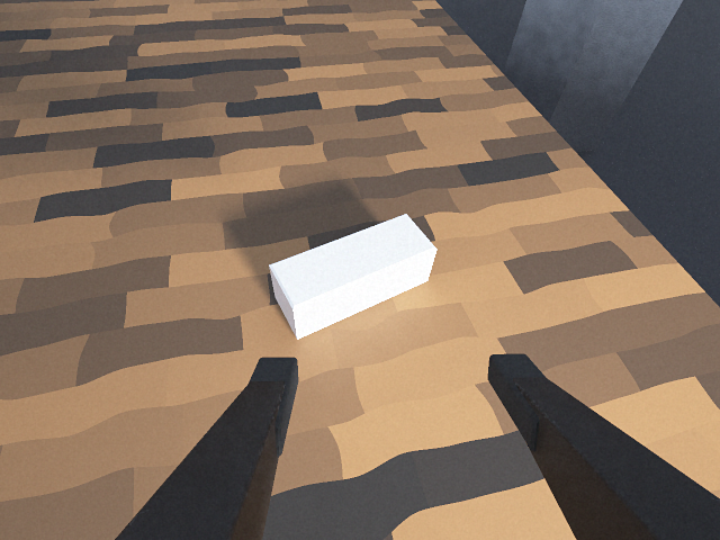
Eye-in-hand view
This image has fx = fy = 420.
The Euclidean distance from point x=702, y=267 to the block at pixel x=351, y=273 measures 184.0 centimetres.
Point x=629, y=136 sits 204.5 centimetres from the camera.
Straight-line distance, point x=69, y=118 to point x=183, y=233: 16.3 centimetres.
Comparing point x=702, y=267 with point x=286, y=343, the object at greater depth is point x=702, y=267.
